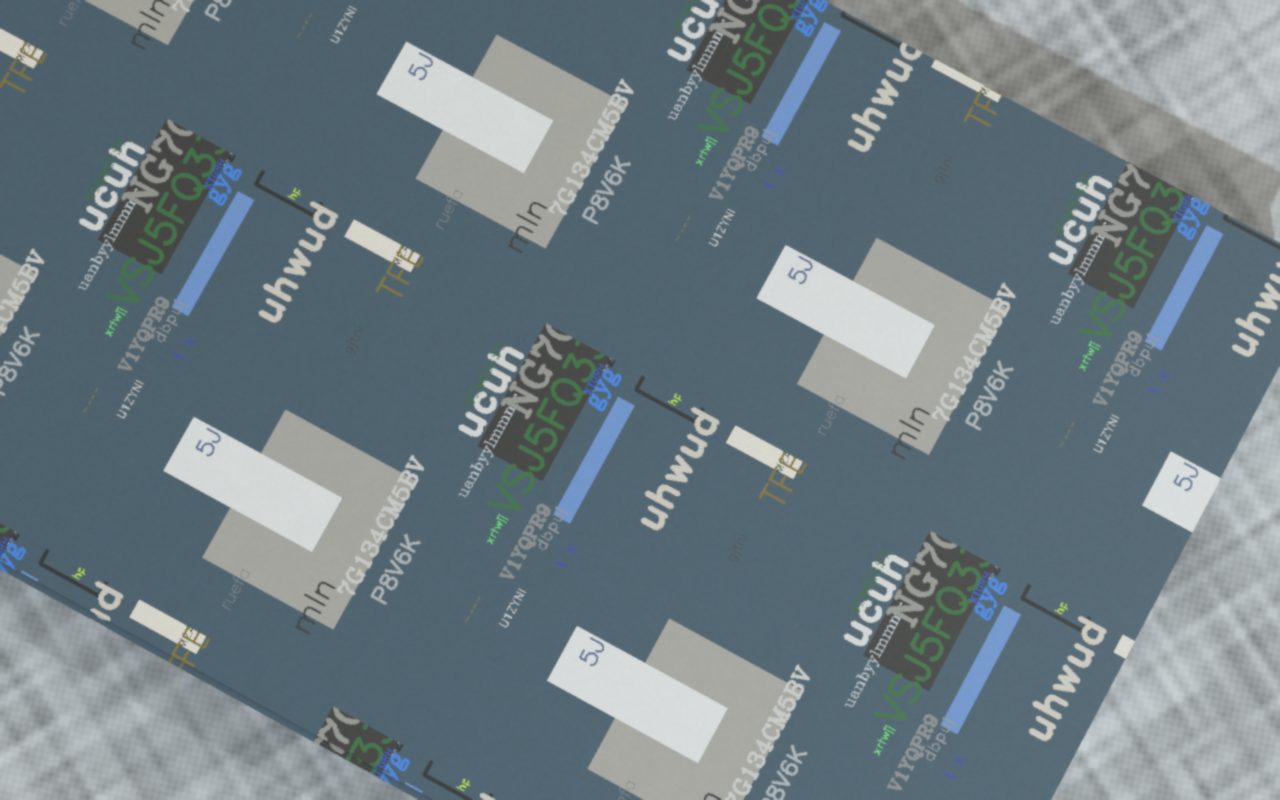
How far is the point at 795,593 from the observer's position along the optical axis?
0.476 m

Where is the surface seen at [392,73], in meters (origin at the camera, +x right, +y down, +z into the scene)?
(-0.033, -0.044, 0.485)

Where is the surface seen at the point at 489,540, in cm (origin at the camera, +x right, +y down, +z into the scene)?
(-2.0, 1.9, 47.7)

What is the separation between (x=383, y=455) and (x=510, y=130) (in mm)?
47

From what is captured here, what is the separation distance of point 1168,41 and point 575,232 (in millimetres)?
92

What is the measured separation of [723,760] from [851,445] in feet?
0.148

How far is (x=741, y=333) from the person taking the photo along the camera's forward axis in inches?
18.92

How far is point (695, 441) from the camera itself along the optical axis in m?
0.479

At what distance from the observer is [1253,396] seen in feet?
1.574

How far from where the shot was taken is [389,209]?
1.584 feet

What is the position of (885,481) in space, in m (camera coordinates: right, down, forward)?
(0.033, 0.011, 0.478)

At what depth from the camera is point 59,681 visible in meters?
0.496

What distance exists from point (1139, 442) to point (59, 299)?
0.146m

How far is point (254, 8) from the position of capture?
0.486 meters

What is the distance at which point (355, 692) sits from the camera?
1.556ft

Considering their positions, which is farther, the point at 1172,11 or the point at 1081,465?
the point at 1172,11

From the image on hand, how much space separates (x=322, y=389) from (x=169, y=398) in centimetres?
2.0

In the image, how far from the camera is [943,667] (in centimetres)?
47.5

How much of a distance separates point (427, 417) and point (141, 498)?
39 millimetres
